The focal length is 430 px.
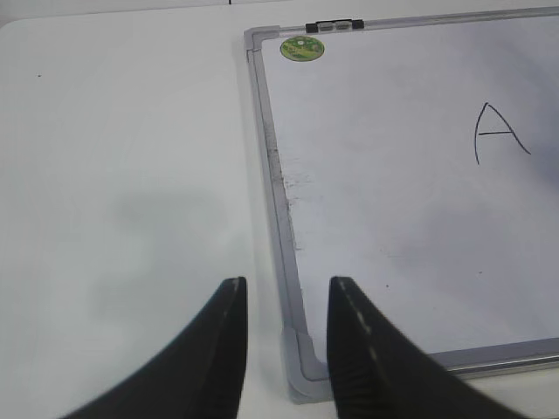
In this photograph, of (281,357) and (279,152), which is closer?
(281,357)

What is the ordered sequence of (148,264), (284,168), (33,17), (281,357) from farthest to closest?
1. (33,17)
2. (284,168)
3. (148,264)
4. (281,357)

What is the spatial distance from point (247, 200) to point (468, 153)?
22.0 centimetres

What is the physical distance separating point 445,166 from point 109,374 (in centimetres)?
33.3

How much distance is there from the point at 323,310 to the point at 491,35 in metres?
0.433

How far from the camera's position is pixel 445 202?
0.385m

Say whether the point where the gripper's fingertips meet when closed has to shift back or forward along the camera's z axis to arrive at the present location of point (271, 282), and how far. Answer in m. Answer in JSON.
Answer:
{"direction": "forward", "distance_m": 0.221}

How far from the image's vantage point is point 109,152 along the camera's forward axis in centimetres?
43.4

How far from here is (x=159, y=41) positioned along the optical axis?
1.829 ft

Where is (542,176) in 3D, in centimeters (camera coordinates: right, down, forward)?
(24.4, -1.7, 40.2)

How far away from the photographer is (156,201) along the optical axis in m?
0.394

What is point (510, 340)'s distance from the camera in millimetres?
308

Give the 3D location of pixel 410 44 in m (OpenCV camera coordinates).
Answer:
(0.163, -0.187, 0.536)

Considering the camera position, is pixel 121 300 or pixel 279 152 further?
pixel 279 152

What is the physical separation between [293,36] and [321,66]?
0.070 metres

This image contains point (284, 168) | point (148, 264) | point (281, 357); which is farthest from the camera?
point (284, 168)

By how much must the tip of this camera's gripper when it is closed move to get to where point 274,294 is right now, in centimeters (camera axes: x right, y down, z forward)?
(-0.7, 4.2, 21.5)

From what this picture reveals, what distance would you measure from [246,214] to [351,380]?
0.978 ft

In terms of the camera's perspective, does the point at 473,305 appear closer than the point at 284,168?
Yes

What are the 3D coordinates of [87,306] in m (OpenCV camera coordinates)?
(-0.147, 0.085, 0.331)

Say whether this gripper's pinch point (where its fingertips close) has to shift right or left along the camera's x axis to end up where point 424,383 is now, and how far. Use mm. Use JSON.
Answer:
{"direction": "right", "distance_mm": 20}

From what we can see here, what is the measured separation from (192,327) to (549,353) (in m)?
0.308

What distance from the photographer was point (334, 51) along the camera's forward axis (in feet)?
1.739

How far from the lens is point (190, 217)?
0.382m

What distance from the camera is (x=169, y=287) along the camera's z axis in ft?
1.115

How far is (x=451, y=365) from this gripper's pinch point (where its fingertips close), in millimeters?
227

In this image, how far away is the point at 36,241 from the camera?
14.50 inches
